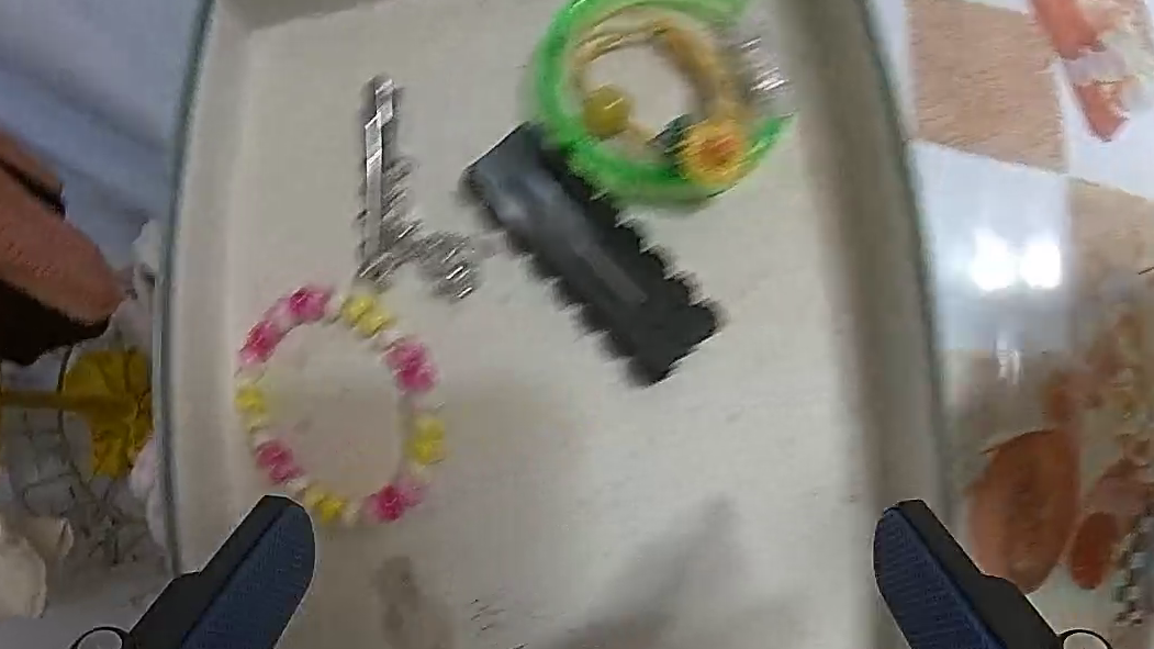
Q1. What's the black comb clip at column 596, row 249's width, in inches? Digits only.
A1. 1.1

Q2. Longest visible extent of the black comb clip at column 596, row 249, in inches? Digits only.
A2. 3.1

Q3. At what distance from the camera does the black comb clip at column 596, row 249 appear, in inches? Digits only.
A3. 7.4

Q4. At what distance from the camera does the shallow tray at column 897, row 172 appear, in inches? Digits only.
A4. 6.6

